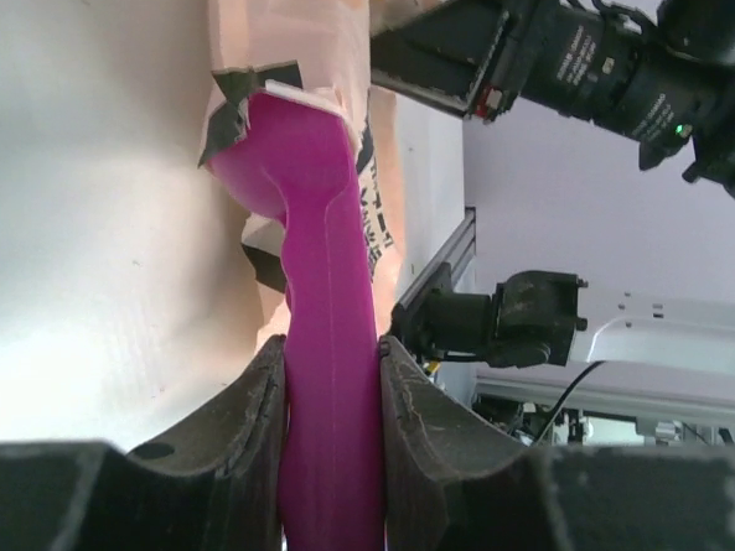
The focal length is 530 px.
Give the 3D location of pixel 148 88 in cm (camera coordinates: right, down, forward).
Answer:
(-8.3, -7.0, 19.6)

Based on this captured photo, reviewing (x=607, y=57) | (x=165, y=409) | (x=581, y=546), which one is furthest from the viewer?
(x=607, y=57)

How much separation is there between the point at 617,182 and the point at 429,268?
0.335 metres

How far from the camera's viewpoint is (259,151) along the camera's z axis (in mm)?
157

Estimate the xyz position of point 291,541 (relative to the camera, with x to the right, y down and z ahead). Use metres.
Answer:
(-0.015, 0.052, 0.102)

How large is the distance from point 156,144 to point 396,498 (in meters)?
0.166

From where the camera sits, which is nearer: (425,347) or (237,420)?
(237,420)

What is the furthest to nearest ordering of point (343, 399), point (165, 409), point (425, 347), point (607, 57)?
point (425, 347), point (607, 57), point (165, 409), point (343, 399)

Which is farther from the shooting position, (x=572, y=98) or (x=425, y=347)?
(x=425, y=347)

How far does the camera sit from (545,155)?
768 millimetres

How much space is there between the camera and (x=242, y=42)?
0.532 ft

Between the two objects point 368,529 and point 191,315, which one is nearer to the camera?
point 368,529

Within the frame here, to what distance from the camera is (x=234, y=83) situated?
159 mm

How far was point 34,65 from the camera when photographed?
0.153 m

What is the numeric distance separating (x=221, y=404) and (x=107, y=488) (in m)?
0.058

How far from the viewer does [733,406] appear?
2.502 feet

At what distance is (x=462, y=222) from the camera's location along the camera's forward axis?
77.5 cm

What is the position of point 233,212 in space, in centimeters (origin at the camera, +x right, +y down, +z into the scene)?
(-6.4, -3.0, 25.1)

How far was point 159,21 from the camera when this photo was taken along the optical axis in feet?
0.656

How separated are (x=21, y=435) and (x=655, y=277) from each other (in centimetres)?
80.9

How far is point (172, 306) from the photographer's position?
0.701ft

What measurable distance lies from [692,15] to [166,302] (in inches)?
11.64

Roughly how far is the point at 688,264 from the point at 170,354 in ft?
2.479
